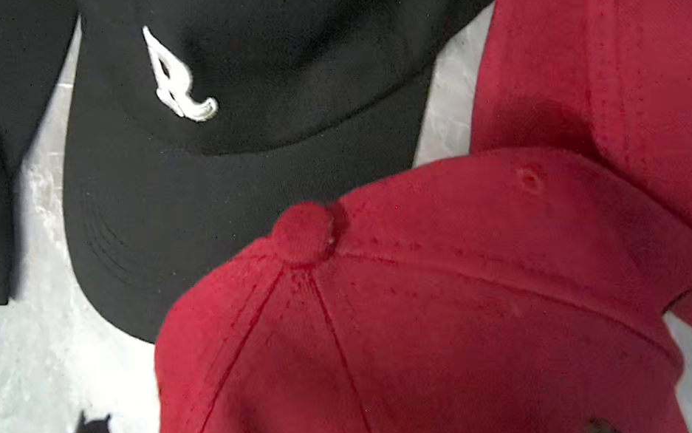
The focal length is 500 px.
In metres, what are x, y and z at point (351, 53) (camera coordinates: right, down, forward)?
(0.002, -0.066, 0.208)

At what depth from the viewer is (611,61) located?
0.461ft

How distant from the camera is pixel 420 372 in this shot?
0.375 feet

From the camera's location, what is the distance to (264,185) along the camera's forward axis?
214 mm

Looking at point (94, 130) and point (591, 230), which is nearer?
point (591, 230)

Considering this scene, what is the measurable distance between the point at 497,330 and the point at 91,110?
22.2cm

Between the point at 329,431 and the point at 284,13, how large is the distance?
0.404 ft

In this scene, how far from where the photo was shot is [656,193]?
0.158 meters

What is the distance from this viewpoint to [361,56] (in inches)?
8.20

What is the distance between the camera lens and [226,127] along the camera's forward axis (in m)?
0.204

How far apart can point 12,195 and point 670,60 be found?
0.969ft

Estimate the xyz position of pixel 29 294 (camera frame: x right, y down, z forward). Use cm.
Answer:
(-15.9, 3.5, 25.4)

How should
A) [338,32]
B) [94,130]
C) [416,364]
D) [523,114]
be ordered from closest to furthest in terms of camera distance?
[416,364] < [523,114] < [338,32] < [94,130]

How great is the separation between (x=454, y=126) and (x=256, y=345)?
0.449ft

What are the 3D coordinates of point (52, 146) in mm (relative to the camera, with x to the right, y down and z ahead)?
(-154, -35, 258)

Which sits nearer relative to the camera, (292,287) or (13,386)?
(292,287)

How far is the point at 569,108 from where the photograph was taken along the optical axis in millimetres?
158

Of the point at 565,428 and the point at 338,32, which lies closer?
the point at 565,428

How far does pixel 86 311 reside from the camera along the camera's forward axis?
24.7 centimetres

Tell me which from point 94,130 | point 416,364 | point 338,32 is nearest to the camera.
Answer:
point 416,364

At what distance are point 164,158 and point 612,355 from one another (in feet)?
0.624

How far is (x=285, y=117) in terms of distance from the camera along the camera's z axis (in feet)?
0.688
